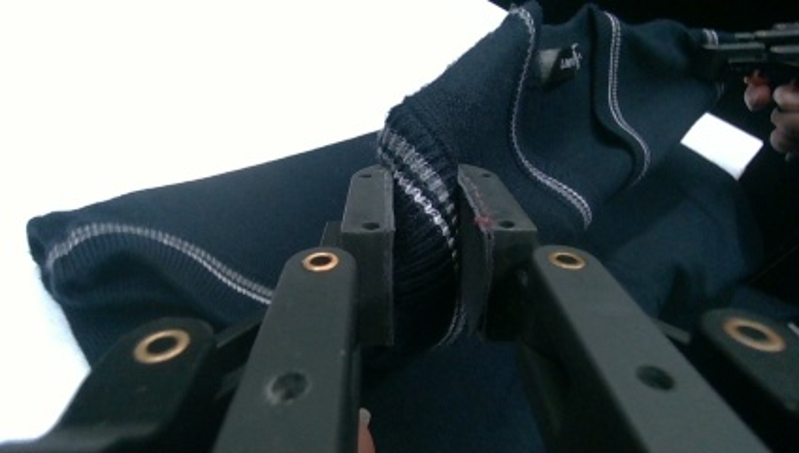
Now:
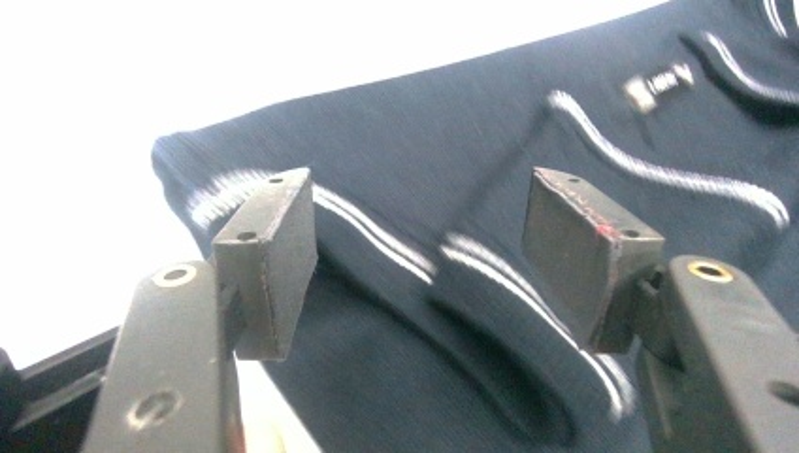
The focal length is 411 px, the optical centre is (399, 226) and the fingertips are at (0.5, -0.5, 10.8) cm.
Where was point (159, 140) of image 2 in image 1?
[32, 221]
